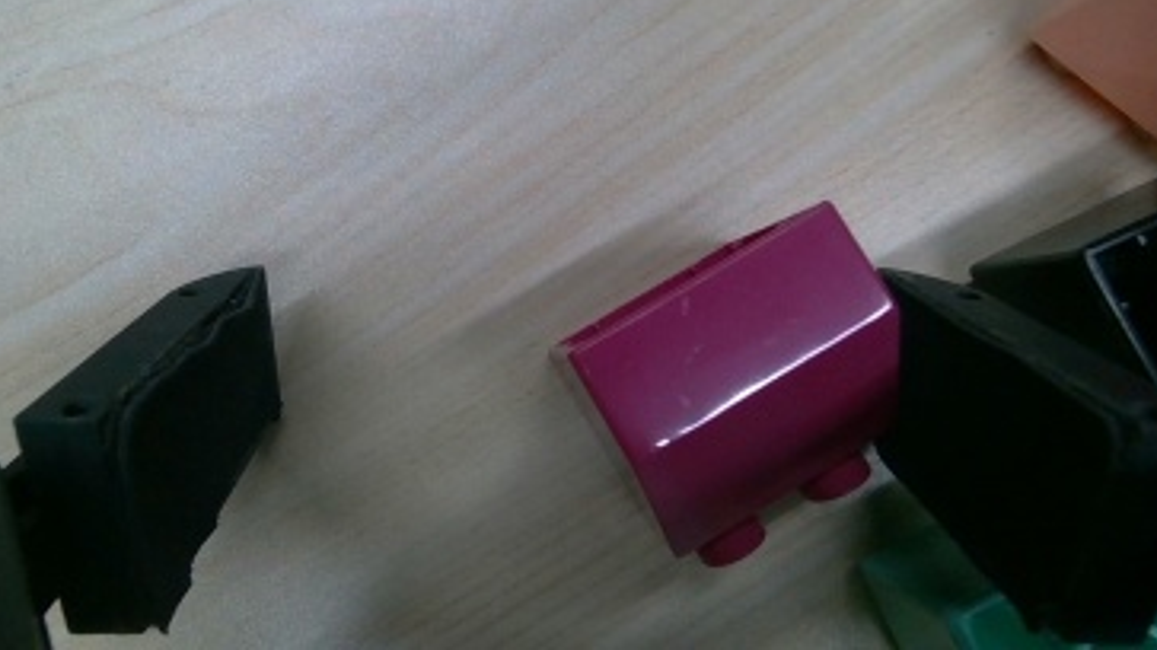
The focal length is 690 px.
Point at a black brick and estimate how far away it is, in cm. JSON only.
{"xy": [1104, 269], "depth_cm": 7.7}
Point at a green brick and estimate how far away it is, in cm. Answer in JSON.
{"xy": [925, 603], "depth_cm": 7.6}
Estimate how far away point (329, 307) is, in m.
0.102
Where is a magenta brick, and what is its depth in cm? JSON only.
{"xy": [734, 396], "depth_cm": 7.8}
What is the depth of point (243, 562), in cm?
9.9
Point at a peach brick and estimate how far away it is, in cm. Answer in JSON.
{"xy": [1117, 30], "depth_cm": 8.9}
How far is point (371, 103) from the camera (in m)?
0.105
